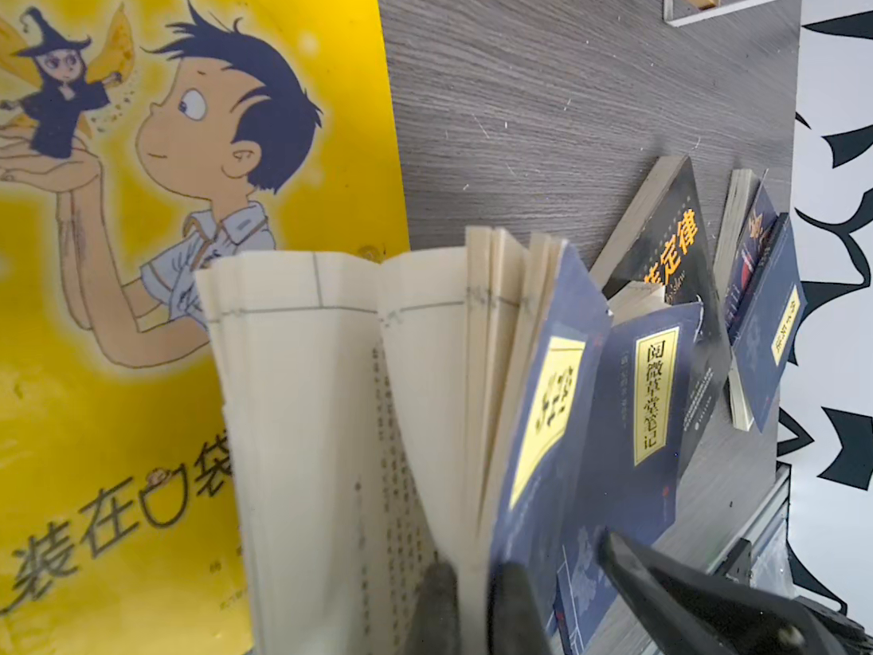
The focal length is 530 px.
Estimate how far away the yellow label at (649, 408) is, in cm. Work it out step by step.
Real size: about 8.5 cm
Edge pixels: (644, 459), (657, 332)
Apparent size = sqrt((657 - 644)^2 + (459 - 332)^2) = 128 px
Distance from the camera = focal length * real size / apparent size = 530 * 8.5 / 128 = 35.2 cm
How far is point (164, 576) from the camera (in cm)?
15.3
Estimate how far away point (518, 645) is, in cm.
7.5
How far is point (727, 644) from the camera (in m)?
0.164
